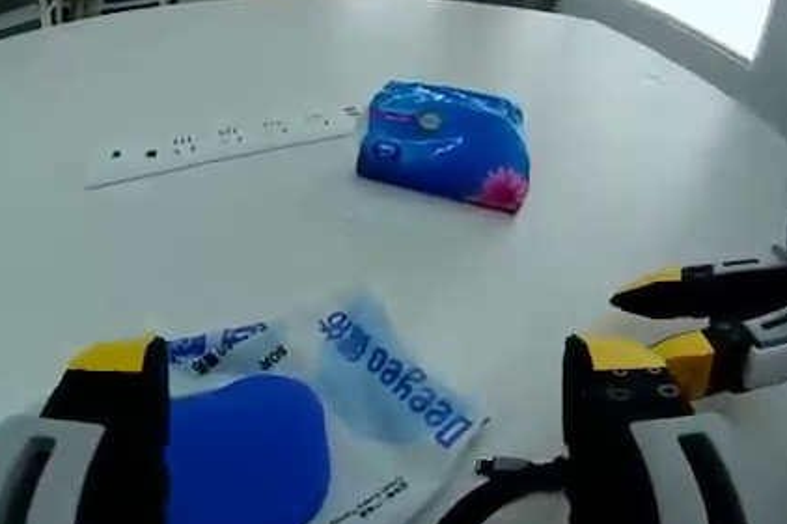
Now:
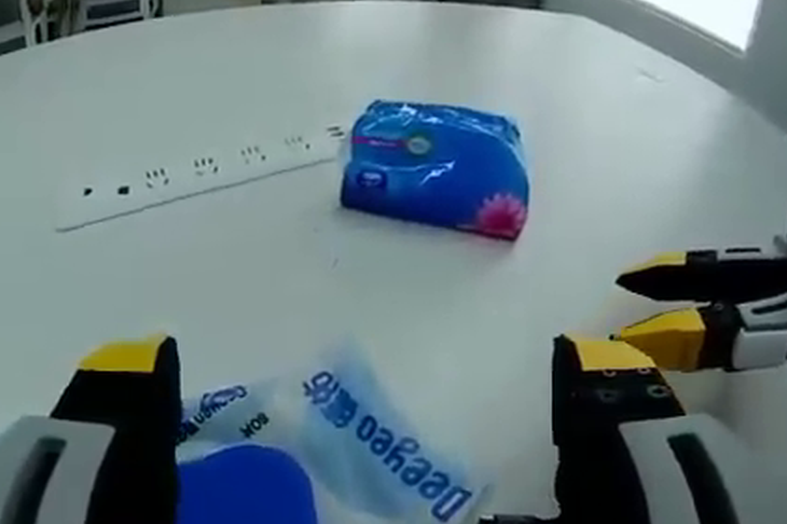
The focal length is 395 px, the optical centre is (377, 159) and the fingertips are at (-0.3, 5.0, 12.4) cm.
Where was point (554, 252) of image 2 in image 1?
[554, 228]
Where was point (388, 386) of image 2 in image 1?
[399, 327]
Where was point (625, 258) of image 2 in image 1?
[628, 255]
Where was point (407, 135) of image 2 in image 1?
[420, 111]
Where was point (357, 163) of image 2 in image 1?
[373, 136]
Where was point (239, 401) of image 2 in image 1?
[259, 335]
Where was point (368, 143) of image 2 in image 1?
[384, 117]
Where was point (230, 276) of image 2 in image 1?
[252, 231]
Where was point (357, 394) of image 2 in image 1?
[369, 329]
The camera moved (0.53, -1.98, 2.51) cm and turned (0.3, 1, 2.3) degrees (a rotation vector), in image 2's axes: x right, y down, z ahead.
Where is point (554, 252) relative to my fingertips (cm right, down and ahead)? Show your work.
Same point in image 1: (554, 228)
Lens distortion: too large to triangulate
Depth: about 27.3 cm
Right of the camera: about 13.5 cm
Down from the camera: about 7.1 cm
From the fingertips = (right, down, depth) - fingertips = (13.5, 7.1, 27.3) - (-0.3, 5.0, 12.4) = (13.8, 2.1, 14.9) cm
Would the fingertips close on that exact spot? no
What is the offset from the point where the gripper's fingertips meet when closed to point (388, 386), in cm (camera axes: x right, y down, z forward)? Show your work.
Same point in image 1: (399, 327)
Lens distortion: too large to triangulate
Depth: about 17.5 cm
Right of the camera: about 0.6 cm
Down from the camera: about 11.4 cm
From the fingertips = (right, down, depth) - fingertips = (0.6, 11.4, 17.5) - (-0.3, 5.0, 12.4) = (0.9, 6.4, 5.1) cm
Would the fingertips close on that exact spot? no
